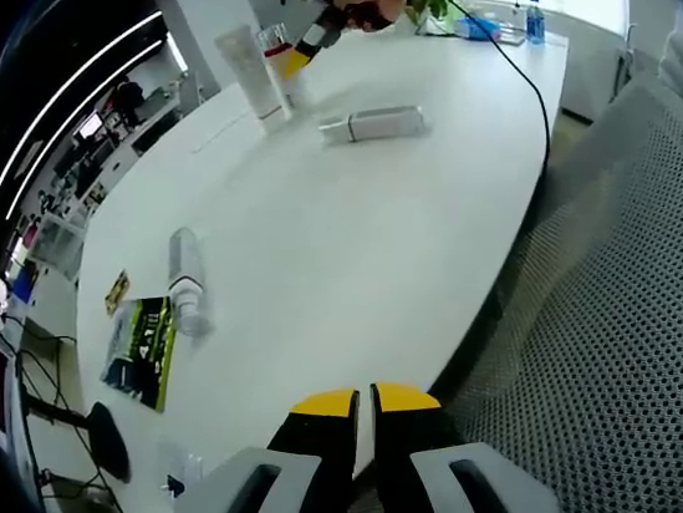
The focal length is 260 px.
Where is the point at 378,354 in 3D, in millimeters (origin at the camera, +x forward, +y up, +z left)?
(150, -59, -22)

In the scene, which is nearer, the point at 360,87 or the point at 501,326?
the point at 501,326

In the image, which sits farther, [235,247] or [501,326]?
[235,247]

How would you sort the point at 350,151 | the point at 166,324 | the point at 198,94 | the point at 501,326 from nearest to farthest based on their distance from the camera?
the point at 501,326
the point at 166,324
the point at 350,151
the point at 198,94

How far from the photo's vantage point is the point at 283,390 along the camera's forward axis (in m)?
0.15

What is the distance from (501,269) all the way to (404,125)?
188 millimetres

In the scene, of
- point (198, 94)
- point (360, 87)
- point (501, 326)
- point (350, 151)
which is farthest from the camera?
point (198, 94)

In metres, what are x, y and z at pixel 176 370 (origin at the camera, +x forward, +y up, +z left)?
(0.185, -0.098, 0.150)

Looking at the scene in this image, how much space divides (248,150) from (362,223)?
0.26 meters

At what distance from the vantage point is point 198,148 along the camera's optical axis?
1.549 ft

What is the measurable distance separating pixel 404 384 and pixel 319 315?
0.07 meters

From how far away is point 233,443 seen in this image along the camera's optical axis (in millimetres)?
139

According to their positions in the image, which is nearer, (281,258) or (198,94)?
(281,258)

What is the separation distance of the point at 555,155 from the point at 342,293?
0.27 m

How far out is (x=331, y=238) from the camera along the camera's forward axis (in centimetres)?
21.2

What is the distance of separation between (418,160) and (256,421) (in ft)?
0.86

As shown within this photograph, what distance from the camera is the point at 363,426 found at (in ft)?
0.42

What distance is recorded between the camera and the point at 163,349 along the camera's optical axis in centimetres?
19.9

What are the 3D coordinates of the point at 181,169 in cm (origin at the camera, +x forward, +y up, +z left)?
(43.6, 17.2, 32.3)

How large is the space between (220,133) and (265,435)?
542mm

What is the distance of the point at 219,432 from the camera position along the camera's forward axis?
0.14 meters

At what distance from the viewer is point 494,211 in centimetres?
18.2

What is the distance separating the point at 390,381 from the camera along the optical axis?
0.14 meters
